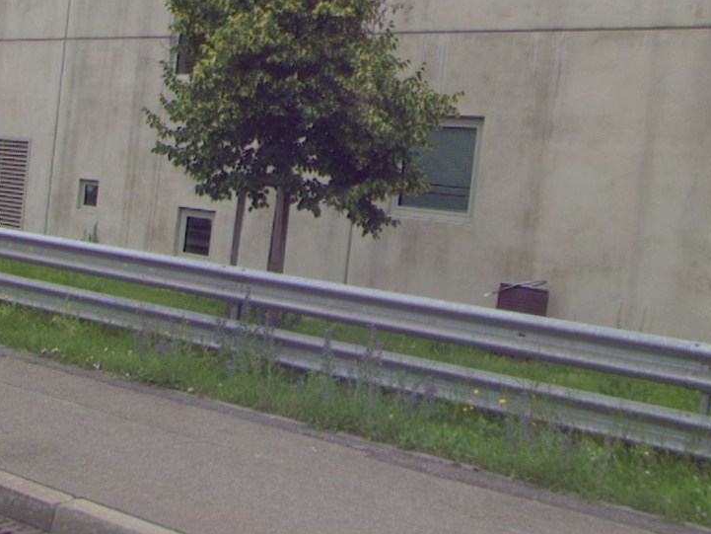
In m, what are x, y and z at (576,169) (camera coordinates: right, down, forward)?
(2.59, -1.11, 11.53)

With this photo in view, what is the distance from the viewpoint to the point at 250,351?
26.1 feet

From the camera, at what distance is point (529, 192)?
38.9ft

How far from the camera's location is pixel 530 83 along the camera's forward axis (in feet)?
39.0

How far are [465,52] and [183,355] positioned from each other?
5.93 metres

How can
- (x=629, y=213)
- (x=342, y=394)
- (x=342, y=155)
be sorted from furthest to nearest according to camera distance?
(x=629, y=213) → (x=342, y=155) → (x=342, y=394)

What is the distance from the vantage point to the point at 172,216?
15.3 m

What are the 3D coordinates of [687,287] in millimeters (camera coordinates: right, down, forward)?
(3622, 211, 10798)

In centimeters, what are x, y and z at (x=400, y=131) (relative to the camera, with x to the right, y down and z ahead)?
(46, -135, 1003)

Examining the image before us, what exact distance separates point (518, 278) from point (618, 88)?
2.44m

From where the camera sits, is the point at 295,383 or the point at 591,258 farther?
the point at 591,258

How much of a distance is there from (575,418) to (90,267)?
16.1 ft

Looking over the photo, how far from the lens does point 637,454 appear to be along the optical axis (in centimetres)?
660

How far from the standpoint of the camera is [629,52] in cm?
1120

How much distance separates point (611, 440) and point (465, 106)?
6.39 metres

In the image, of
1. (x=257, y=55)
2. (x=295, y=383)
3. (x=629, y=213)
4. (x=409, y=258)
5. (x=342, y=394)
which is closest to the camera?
(x=342, y=394)

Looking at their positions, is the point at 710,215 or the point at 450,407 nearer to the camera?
the point at 450,407

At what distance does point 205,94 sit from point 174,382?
346 centimetres

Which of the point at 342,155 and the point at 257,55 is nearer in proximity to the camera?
the point at 257,55

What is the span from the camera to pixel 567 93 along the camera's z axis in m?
11.6

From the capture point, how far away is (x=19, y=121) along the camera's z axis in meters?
17.6

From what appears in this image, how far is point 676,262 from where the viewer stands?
1086cm

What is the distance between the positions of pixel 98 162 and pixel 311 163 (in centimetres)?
744
